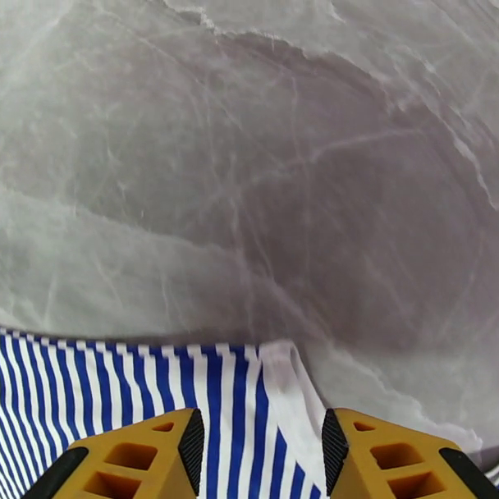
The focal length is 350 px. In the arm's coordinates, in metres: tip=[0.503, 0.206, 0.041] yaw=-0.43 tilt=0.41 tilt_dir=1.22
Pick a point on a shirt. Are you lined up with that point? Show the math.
Shirt: pixel (47, 393)
Spot straight below the gripper: (271, 383)
Offset right in the image ≈ -0.100 m
Offset up in the image ≈ -0.016 m
Image right, in the arm's axes = (cos(yaw), sin(yaw)) = (cos(-0.43), sin(-0.43)) = (0.909, -0.417)
Image up, in the arm's axes = (-sin(yaw), cos(yaw)) = (0.417, 0.909)
Move = offset right * image right + offset up * image up = -0.100 * (0.909, -0.417) + (-0.016) * (0.417, 0.909) = (-0.098, 0.027) m
Goal = tip + move = (0.503, 0.206) + (-0.098, 0.027) = (0.405, 0.233) m
Distance to move = sqrt((-0.098)^2 + 0.027^2) = 0.102 m
Lined up (within 0.02 m)? 0.102 >= 0.02, so no
